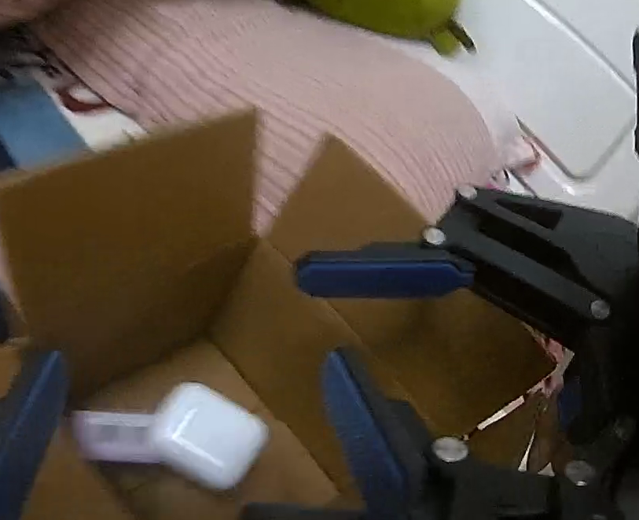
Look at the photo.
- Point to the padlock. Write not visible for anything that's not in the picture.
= not visible
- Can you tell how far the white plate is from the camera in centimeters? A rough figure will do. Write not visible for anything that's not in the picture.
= not visible
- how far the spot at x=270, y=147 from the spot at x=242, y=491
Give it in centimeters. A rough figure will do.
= 25
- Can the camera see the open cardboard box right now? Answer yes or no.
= Yes
